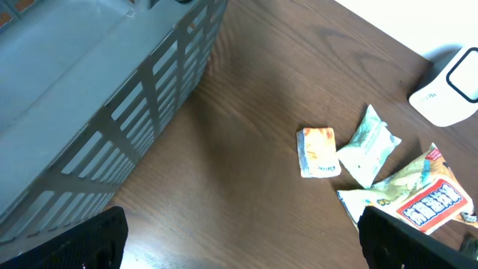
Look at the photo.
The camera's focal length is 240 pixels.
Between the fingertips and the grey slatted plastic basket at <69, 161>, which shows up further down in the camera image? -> the fingertips
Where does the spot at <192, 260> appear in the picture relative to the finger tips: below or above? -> below
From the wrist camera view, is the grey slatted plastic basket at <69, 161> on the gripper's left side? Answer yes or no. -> yes
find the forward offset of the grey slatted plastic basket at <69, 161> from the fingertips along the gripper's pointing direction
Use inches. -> 0.8 in
